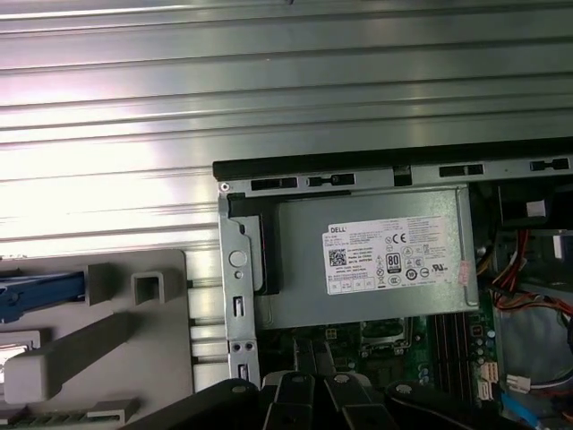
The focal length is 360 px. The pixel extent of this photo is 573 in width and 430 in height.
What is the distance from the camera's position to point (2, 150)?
373mm

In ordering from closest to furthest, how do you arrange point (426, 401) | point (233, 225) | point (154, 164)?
point (426, 401), point (233, 225), point (154, 164)

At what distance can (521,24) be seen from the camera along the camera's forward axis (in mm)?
391

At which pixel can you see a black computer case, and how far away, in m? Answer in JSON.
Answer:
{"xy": [394, 162], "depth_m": 0.209}

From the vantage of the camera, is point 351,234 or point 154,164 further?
point 154,164

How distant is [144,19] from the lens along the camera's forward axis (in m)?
0.381

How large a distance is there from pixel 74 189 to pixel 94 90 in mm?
108

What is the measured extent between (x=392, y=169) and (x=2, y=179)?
0.400 metres

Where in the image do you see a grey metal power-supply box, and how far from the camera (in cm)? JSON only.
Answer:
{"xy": [359, 256], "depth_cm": 21.7}

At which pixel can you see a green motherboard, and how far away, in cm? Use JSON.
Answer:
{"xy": [394, 339], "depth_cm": 34.9}

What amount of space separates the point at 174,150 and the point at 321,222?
22.6 cm

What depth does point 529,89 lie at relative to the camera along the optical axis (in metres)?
0.388

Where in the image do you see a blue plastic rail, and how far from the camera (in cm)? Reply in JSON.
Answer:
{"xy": [41, 289], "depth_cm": 27.1}

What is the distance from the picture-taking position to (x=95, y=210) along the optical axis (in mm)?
372

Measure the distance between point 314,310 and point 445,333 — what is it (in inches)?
8.11

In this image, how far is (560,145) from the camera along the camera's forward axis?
8.36 inches

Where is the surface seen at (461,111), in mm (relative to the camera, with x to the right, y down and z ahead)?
(192, -119, 385)

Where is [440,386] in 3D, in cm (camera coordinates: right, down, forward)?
(15.4, 16.7, 35.0)

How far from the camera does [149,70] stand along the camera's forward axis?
37.9 cm

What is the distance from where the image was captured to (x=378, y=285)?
21.7cm

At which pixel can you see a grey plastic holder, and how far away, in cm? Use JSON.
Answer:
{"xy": [134, 337], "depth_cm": 36.2}

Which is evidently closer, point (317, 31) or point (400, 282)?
point (400, 282)
